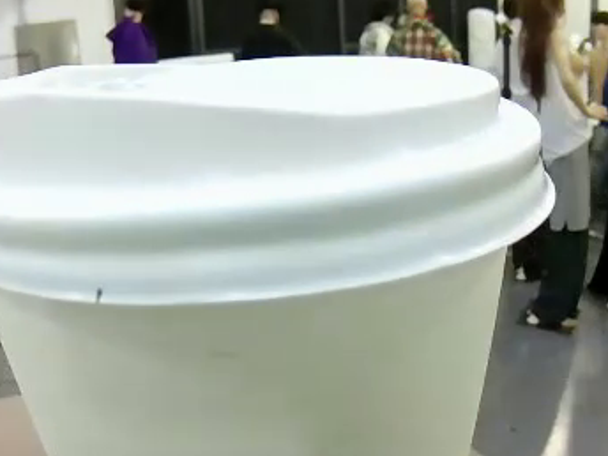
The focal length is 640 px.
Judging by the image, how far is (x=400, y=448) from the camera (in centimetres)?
7.4

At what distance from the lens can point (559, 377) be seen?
8.713 ft

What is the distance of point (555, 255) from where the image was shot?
9.685 feet

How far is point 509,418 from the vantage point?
2.397 metres

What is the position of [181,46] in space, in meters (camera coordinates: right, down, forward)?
(-1.168, -1.794, 6.086)

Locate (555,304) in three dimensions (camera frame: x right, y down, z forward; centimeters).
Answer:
(125.3, 35.5, 301.6)

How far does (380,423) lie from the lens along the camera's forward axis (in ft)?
0.231

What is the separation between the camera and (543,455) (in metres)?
2.144

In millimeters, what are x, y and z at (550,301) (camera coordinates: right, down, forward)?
(1227, 339, 3028)

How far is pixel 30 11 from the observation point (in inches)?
217.43

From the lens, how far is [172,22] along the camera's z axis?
6.004 m

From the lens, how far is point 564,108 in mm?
2650

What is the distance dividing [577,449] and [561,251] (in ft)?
3.492
